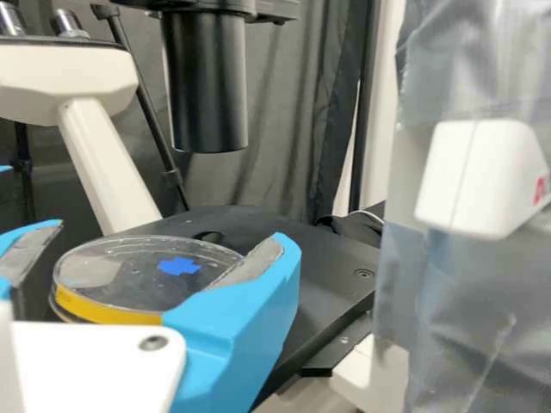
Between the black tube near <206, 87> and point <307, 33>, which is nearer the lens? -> The black tube near <206, 87>
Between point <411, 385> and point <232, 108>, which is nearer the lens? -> Point <411, 385>
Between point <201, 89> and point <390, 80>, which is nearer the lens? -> Point <201, 89>
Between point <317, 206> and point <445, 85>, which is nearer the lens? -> Point <445, 85>
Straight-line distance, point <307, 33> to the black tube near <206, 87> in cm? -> Around 79.3 cm
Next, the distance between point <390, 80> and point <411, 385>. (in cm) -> Around 89.6 cm
